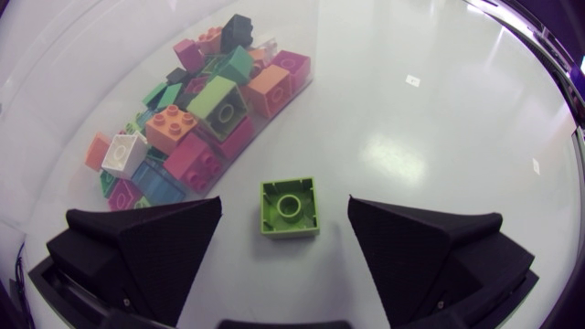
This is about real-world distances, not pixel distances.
Question: Tell me the distance between the spot at pixel (143, 53) and the spot at pixel (345, 132). Tell me briefly.
Answer: approx 142 millimeters

Question: What's the range from the camera to the spot at pixel (345, 132)? Tell me briefly.
Answer: The camera is 156 millimeters from the spot at pixel (345, 132).

Question: Quick one: depth of the spot at pixel (282, 166)? Tell me briefly.
Answer: I'd estimate 149 millimeters.

Question: So which is further, the spot at pixel (143, 53) or the spot at pixel (217, 96)? Tell me briefly.
Answer: The spot at pixel (217, 96), it's more distant.

Question: For this photo, is the spot at pixel (264, 122) or the spot at pixel (355, 265) closer to the camera? Tell me briefly.
Answer: Going with the spot at pixel (355, 265).

